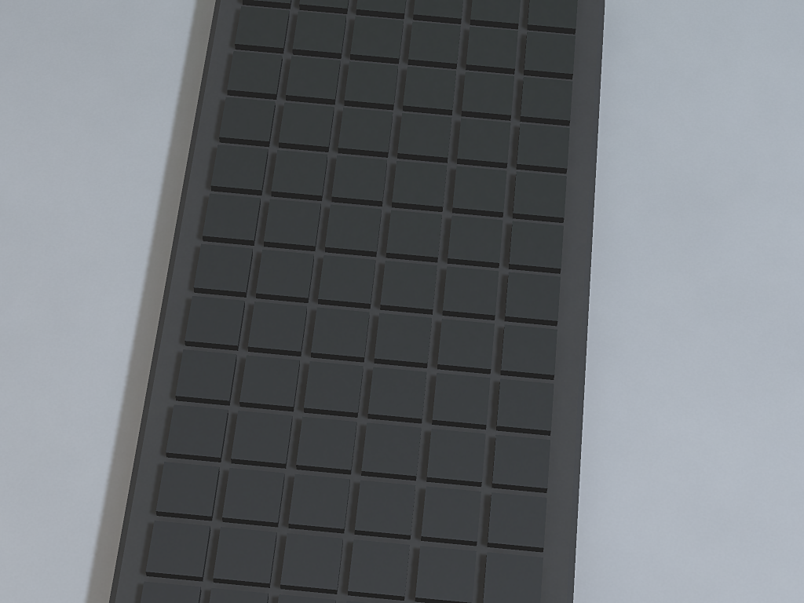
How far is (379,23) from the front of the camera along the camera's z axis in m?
0.713

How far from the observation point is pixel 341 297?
25.83 inches

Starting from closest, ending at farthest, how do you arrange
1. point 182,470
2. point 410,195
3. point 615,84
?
point 182,470, point 410,195, point 615,84

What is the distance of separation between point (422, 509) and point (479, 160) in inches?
4.86

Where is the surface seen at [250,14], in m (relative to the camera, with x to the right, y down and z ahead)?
(-0.050, -0.095, 0.714)

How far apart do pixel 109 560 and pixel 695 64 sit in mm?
262

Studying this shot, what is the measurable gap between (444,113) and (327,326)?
0.090 m

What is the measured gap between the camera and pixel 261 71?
70.1cm

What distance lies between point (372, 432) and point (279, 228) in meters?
0.077

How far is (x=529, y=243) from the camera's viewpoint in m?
0.669

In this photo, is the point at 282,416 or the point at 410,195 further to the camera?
the point at 410,195

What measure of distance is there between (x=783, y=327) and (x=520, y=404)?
0.095 meters

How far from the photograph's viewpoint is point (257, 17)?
2.340 ft

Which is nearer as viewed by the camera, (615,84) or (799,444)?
(799,444)

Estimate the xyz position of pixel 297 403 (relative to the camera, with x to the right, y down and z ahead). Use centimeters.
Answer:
(-3.1, 3.0, 64.0)

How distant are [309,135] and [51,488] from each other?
5.53 inches

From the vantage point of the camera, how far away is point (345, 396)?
2.093 feet

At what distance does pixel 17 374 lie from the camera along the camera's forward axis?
65.8 centimetres

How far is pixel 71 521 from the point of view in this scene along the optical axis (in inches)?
24.91

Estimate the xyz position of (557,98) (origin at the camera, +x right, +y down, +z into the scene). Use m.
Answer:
(0.050, -0.066, 0.699)

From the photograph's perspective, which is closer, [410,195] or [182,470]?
[182,470]

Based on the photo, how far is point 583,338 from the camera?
65.6 centimetres

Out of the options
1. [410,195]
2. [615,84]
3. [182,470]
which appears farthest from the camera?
[615,84]
